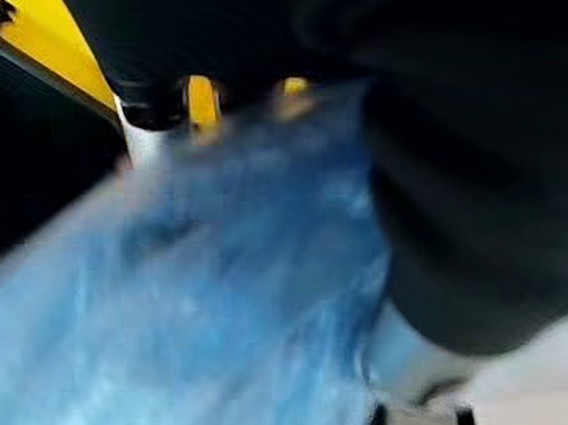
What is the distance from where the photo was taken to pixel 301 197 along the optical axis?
95 mm

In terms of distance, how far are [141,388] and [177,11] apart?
0.219 ft

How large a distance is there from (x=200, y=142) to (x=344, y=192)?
0.097 feet

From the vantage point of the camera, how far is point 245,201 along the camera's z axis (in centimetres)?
9.6

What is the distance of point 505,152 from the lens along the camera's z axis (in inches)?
1.99

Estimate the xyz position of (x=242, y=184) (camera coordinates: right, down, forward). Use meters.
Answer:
(-0.008, -0.005, 0.096)

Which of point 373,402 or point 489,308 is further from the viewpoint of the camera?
point 373,402

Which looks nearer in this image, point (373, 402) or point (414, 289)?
point (414, 289)

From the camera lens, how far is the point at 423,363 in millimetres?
83

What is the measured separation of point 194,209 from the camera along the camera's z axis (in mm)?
96

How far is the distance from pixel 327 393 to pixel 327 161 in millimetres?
51

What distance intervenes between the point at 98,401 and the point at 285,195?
2.16 inches

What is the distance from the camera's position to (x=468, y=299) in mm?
64

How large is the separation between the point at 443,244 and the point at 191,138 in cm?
6.8

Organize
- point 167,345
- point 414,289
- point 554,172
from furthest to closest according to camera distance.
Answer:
point 167,345 > point 414,289 > point 554,172

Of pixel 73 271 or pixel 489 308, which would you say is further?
pixel 73 271

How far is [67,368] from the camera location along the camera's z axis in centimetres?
9.4

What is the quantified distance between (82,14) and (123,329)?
5.1 cm

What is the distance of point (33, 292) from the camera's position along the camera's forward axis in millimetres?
90

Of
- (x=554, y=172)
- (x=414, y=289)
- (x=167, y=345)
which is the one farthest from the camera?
(x=167, y=345)

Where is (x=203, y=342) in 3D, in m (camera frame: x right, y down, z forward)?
(-0.016, 0.025, 0.092)

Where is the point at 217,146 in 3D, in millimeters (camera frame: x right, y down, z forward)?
(-12, -12, 98)

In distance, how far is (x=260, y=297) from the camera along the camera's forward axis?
0.09 m
